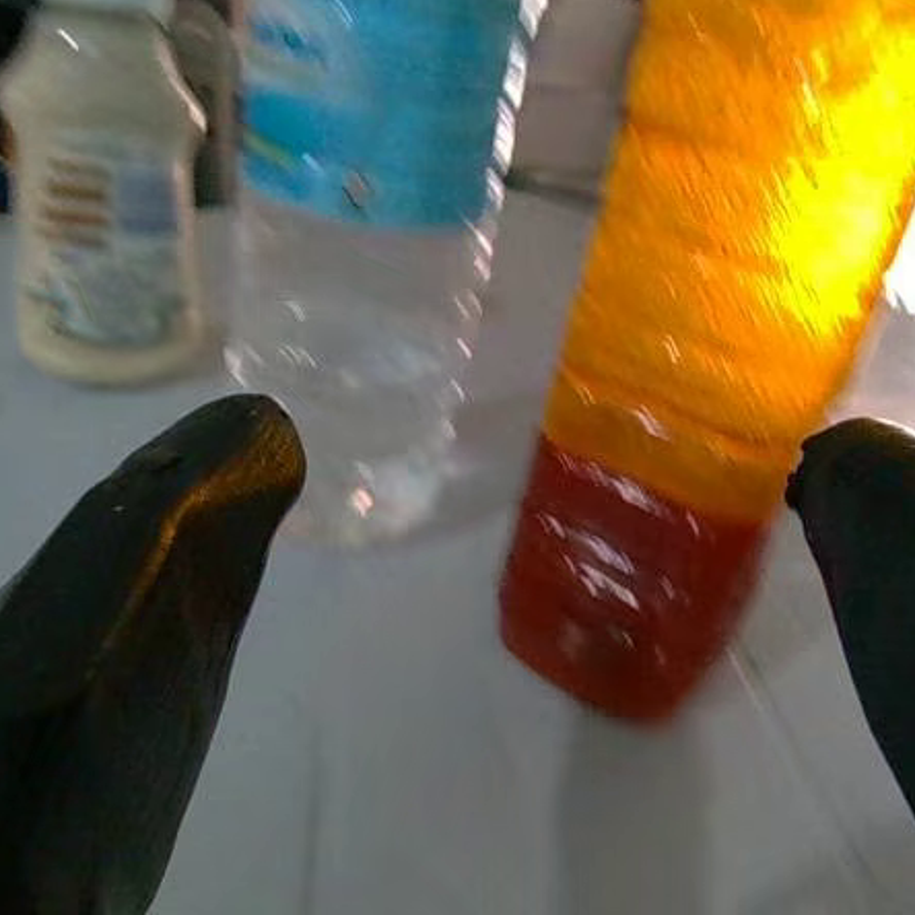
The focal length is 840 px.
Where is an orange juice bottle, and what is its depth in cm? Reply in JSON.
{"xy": [800, 54], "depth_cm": 11.9}
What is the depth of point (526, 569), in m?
0.177
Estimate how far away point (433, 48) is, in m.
0.150
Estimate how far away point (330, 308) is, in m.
0.179
